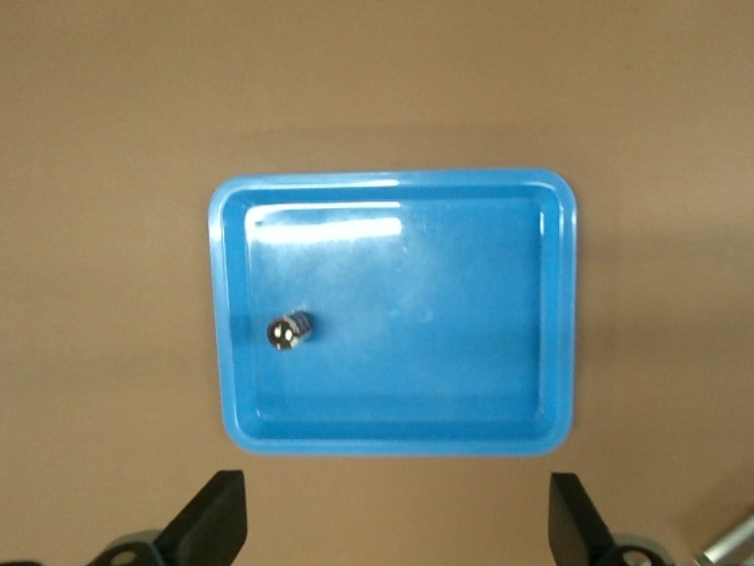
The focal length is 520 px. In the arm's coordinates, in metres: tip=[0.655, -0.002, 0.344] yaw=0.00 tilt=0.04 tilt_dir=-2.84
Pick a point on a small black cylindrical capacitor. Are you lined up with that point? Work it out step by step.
Small black cylindrical capacitor: pixel (287, 330)
Spot straight below the gripper: (432, 334)
Gap right in the picture ≈ -0.127 m
Gap up in the picture ≈ 0.014 m
Picture right, in the arm's axes = (cos(yaw), sin(yaw)) = (cos(0.00), sin(0.00)) = (1.000, 0.000)
Picture up, in the arm's axes = (-sin(yaw), cos(yaw)) = (0.000, 1.000)
Move = gap right × picture right + gap up × picture up = -0.127 × (1.000, 0.000) + 0.014 × (0.000, 1.000) = (-0.127, 0.014) m
New position = tip + move = (0.655, -0.002) + (-0.127, 0.014) = (0.528, 0.012) m
Length of the move = √((-0.127)² + 0.014²) = 0.128 m
Lined up (within 0.02 m)? 0.128 ≥ 0.02, so no
